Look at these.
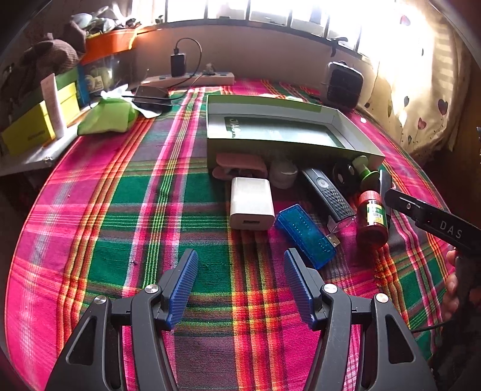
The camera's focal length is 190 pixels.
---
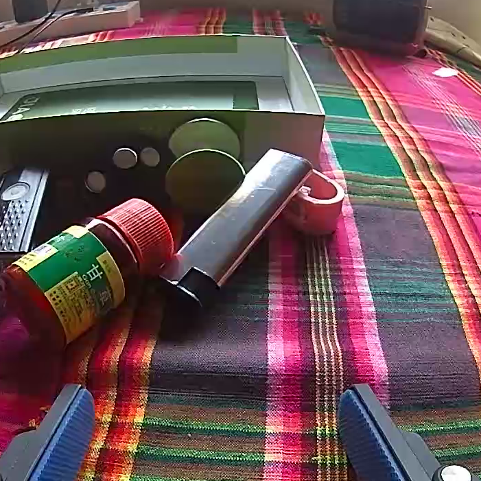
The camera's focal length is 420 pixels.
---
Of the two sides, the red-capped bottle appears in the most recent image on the left.
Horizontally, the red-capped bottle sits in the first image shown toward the right.
